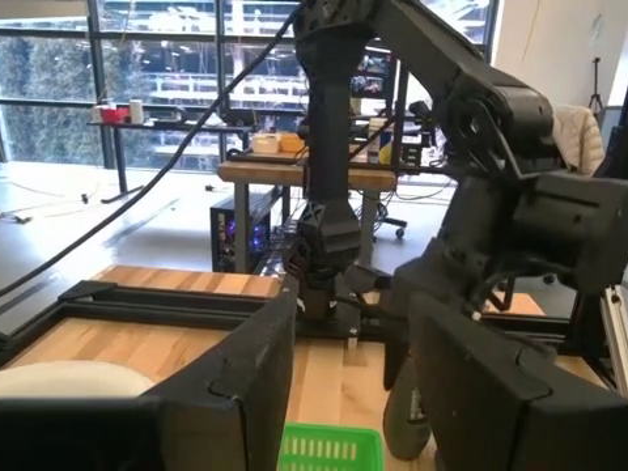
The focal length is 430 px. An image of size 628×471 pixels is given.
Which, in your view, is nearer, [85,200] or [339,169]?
[339,169]

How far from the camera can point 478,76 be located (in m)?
0.322

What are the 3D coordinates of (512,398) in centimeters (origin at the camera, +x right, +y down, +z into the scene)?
(2.9, 2.3, 6.0)

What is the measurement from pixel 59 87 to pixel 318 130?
4.994 m

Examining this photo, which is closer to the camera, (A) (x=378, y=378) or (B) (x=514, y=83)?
(B) (x=514, y=83)

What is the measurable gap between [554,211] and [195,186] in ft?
15.220

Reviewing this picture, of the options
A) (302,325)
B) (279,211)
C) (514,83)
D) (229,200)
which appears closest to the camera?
(514,83)

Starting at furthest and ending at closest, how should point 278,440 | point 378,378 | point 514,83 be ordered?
point 378,378, point 514,83, point 278,440

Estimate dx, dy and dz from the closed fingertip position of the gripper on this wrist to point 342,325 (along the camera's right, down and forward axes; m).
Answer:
(0.027, 0.102, 0.468)

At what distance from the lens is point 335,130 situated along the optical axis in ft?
1.635

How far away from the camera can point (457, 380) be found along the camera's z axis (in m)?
0.077

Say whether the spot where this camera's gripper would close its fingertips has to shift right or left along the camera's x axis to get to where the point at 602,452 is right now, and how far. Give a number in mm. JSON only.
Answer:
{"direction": "right", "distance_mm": 19}

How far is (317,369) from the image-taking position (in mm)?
516

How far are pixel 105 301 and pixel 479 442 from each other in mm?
659

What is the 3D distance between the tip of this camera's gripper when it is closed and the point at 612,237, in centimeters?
24.4

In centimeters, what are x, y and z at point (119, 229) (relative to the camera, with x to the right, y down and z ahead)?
(-157.0, -4.7, 343.3)

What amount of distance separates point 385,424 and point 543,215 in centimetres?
23.3

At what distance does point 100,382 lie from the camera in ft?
0.528

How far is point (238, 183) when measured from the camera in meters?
1.843

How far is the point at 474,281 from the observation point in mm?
324

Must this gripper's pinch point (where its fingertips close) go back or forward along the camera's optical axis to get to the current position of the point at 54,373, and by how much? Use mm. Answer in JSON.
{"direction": "forward", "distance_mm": 55}

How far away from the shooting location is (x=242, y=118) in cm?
399.3

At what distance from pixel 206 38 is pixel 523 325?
14.255 ft

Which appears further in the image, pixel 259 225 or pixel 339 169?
pixel 259 225

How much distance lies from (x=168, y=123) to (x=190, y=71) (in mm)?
650

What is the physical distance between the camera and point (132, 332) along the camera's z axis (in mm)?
582

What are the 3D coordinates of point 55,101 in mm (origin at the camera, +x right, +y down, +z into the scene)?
(-2748, -1426, 4513)
